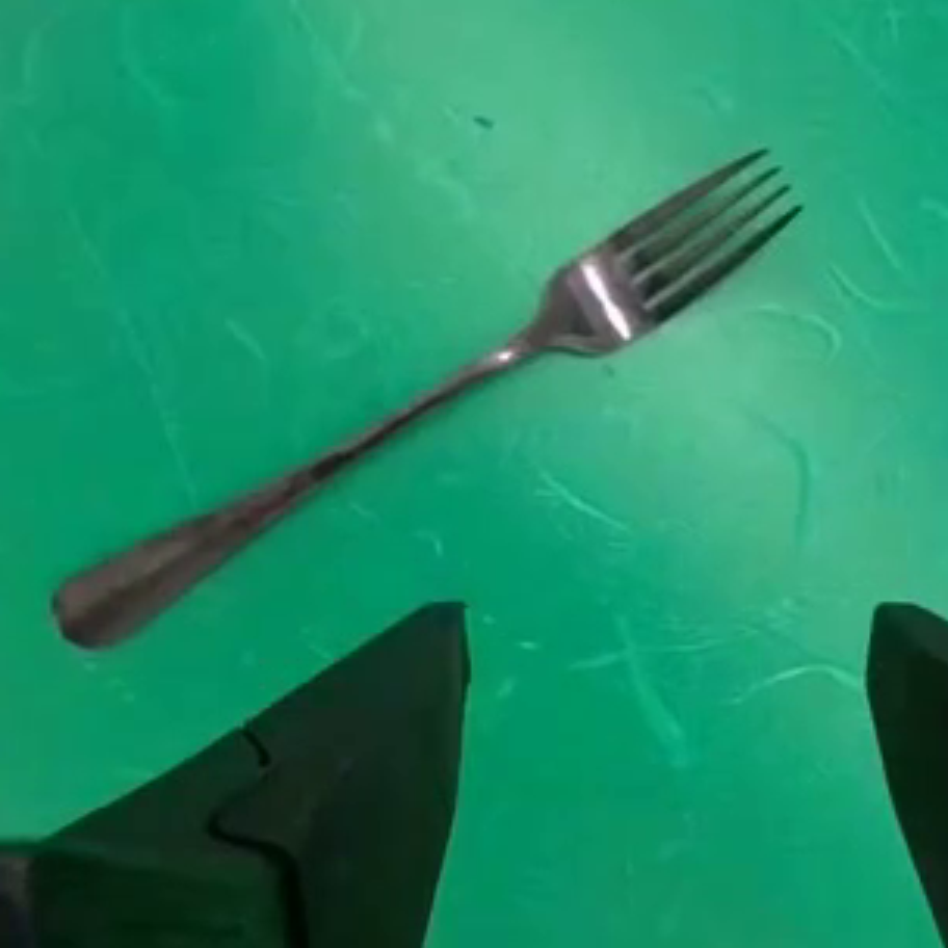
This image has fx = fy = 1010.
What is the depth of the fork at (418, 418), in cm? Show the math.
Real size ≈ 22.1 cm
Endpoints: (71, 640), (783, 185)
Size in the image = √((783 - 71)² + (640 - 185)²) = 845 px
Distance from the camera = focal length × real size / size in the image = 1010 × 22.1 / 845 = 26.4 cm
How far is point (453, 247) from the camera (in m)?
0.267
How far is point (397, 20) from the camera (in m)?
0.269
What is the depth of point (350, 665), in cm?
8.7
